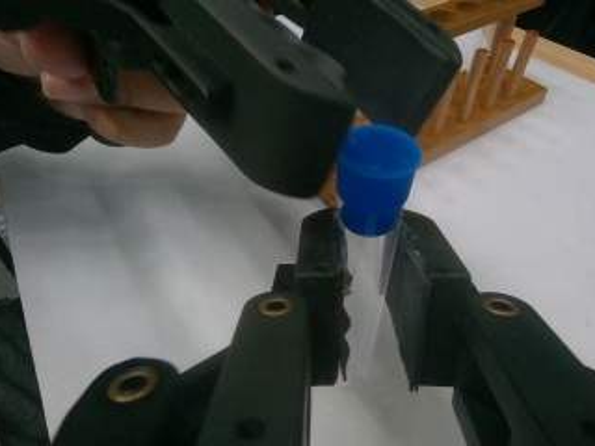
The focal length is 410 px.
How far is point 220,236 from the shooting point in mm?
268

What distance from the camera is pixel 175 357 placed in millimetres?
214

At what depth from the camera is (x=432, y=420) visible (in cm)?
18.3

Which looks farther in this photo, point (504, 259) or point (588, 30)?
point (588, 30)

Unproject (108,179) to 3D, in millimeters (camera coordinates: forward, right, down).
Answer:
(314, -142, -33)

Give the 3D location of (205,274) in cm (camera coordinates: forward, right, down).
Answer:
(24.9, -5.5, 3.1)

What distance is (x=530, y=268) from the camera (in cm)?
23.7

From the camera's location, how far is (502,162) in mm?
304

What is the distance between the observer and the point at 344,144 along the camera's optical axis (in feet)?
0.221

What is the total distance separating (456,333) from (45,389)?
0.212 metres

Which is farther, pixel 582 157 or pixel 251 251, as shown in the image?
pixel 582 157

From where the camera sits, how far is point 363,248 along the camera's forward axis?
7.8 centimetres

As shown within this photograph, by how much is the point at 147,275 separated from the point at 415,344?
8.15 inches

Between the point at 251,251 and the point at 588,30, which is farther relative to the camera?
the point at 588,30

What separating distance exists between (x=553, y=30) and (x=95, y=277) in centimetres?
160.8

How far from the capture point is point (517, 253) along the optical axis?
0.802ft

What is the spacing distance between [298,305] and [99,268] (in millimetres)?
224

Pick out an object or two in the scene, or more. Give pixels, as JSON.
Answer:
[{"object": "clear tube", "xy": [369, 307]}]
